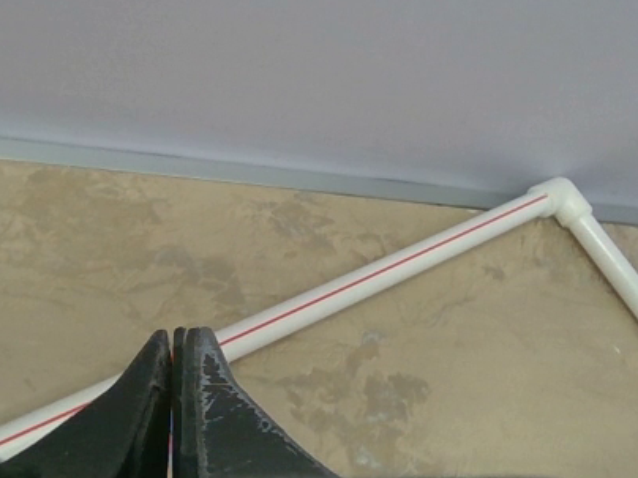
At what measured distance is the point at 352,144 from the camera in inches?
24.59

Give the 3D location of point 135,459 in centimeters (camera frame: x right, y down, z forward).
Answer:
(-2.2, 2.6, 7.7)

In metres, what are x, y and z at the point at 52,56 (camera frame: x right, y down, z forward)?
(-0.193, -0.133, 0.469)

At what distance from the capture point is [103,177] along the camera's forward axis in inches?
21.63

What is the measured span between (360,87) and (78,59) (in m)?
0.22

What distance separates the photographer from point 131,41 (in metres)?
0.47

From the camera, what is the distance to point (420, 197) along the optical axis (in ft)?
2.25

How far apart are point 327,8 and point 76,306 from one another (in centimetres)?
28.0

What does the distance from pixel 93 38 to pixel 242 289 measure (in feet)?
0.74

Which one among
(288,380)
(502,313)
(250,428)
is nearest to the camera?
(250,428)

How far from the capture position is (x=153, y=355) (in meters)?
0.12

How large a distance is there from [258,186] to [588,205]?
0.34 metres

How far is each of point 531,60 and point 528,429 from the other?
30.3 centimetres

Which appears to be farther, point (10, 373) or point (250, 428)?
point (10, 373)

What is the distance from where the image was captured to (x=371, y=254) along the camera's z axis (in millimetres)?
622

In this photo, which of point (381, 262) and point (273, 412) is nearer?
point (273, 412)

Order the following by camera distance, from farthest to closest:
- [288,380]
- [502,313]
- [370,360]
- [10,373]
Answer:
[502,313]
[370,360]
[288,380]
[10,373]

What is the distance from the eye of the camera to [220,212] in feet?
1.90

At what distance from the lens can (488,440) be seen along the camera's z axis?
57.8 cm

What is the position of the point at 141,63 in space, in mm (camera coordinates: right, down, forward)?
(-133, -130, 490)

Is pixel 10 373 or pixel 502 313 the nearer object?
pixel 10 373

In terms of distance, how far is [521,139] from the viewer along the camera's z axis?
66.1 centimetres

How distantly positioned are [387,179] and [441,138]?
71 mm
